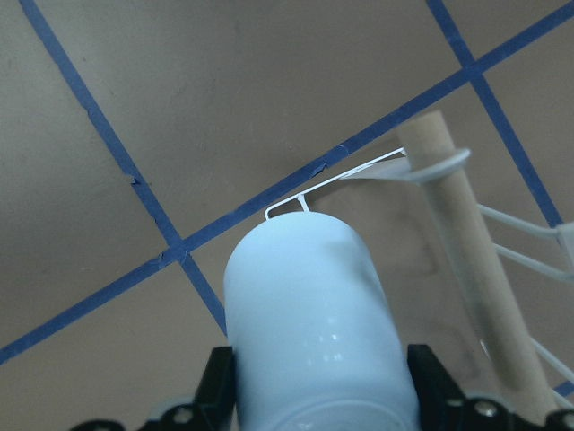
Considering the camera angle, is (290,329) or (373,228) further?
(373,228)

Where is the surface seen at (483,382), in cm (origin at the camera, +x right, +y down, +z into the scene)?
(14.3, 12.2, 30.4)

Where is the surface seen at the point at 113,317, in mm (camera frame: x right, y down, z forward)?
(-125, 73, 298)

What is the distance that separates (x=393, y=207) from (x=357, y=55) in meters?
0.11

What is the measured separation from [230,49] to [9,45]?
0.15 m

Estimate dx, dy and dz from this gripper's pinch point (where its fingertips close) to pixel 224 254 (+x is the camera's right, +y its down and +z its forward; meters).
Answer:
(-0.057, -0.030, 0.136)

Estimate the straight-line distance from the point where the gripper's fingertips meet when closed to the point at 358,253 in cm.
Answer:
4.7

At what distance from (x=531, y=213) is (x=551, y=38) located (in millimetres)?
122

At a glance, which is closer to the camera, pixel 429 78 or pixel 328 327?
pixel 328 327

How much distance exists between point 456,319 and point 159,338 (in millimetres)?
214

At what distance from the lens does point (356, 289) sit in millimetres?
154

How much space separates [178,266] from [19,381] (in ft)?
0.47

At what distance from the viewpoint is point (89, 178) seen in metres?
0.29

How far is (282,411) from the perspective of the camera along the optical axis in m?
0.12

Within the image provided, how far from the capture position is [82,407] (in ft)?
0.99

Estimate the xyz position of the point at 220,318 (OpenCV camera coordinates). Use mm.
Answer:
(-49, 74, 299)

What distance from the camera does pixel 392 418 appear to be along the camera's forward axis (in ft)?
0.41

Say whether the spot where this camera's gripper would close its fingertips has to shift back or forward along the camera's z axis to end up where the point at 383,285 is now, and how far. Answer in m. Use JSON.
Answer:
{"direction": "forward", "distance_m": 0.138}

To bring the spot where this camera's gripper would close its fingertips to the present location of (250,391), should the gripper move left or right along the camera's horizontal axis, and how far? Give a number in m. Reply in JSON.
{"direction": "left", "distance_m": 0.024}

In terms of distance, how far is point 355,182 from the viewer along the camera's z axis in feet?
0.96

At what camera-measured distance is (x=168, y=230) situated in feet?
0.97

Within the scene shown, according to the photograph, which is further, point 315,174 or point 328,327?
point 315,174

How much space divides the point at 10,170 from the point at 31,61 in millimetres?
77

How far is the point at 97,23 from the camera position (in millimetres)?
285

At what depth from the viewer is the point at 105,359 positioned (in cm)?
30.0
